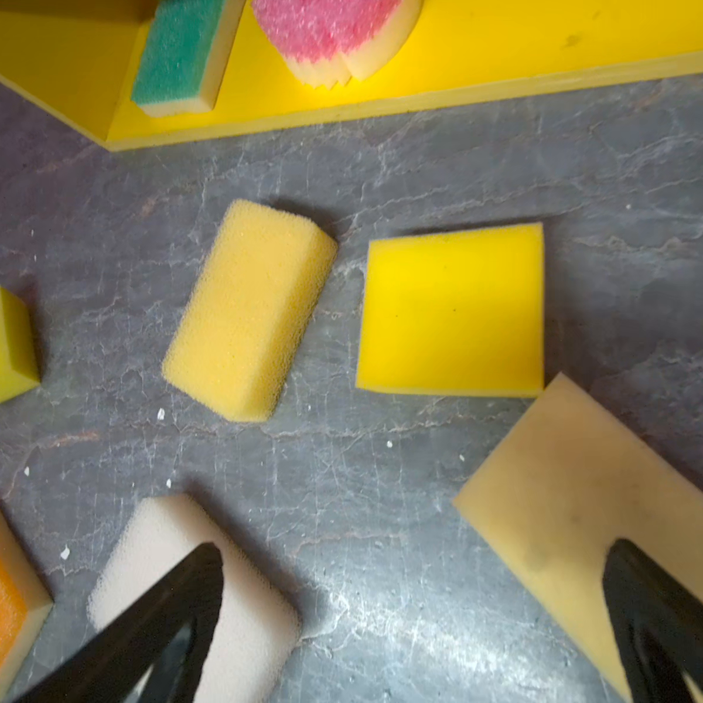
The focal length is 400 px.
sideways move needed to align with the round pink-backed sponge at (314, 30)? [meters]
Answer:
0.047 left
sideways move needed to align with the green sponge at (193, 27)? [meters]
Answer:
0.150 left
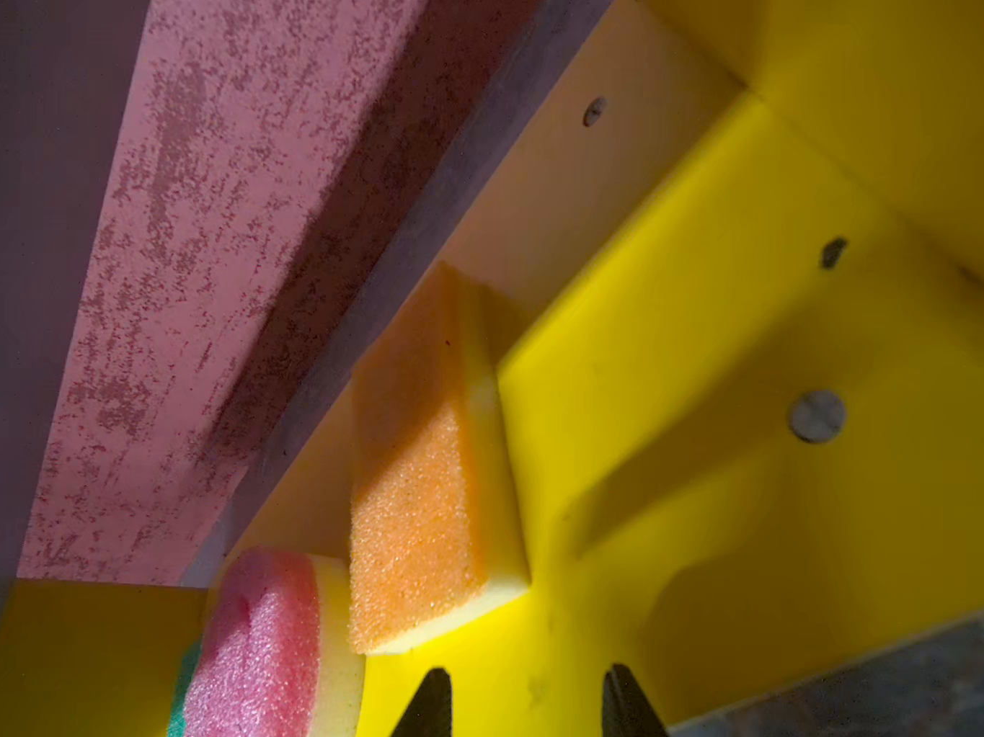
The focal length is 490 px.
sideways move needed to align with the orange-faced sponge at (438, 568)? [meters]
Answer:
0.021 left
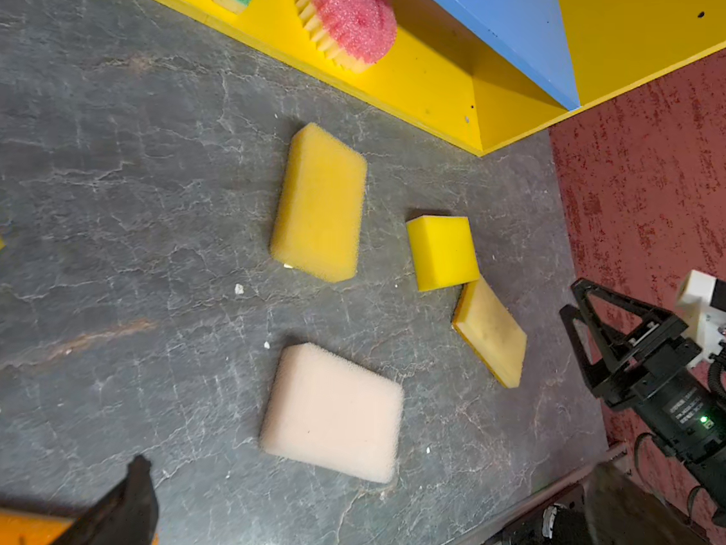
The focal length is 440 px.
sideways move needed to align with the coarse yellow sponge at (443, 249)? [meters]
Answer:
0.080 right
